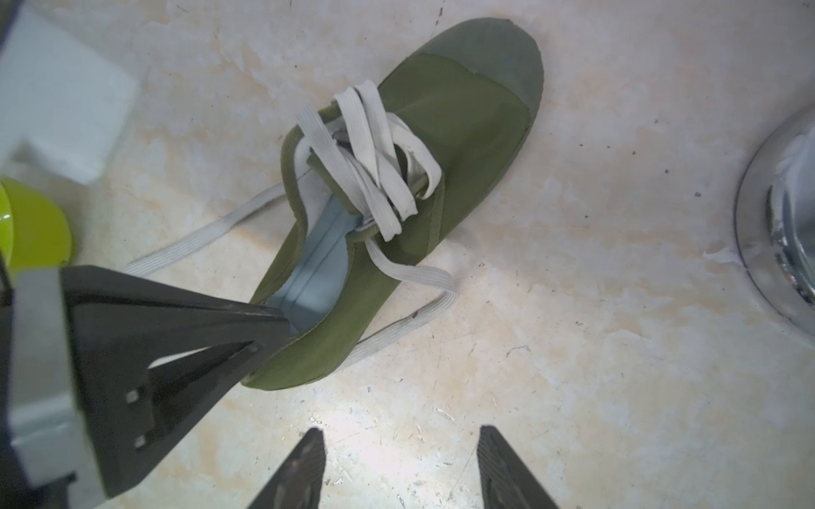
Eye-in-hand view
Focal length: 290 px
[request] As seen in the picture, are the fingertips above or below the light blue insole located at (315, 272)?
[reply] In the picture, the fingertips are below the light blue insole located at (315, 272).
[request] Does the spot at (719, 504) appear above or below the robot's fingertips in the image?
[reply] The spot at (719, 504) appears below the robot's fingertips in the image.
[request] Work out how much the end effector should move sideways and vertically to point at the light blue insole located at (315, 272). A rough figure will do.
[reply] Left 2 inches / up 1 inch.
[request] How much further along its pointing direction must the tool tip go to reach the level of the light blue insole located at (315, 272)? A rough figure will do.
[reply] 3 inches.
